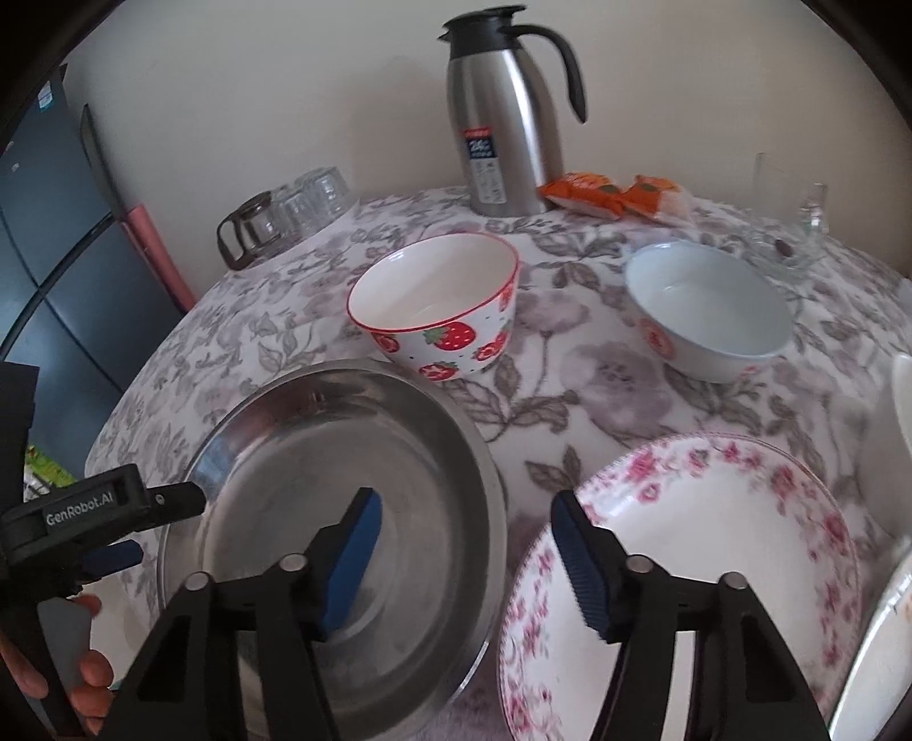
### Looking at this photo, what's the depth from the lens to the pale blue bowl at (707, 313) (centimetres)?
18.8

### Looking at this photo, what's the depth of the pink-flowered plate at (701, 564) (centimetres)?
12.0

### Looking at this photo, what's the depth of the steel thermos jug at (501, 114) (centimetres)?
27.8

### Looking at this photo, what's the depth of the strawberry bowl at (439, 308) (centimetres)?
27.9

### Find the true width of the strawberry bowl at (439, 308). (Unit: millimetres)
88

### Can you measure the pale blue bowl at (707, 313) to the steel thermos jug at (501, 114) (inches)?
11.4

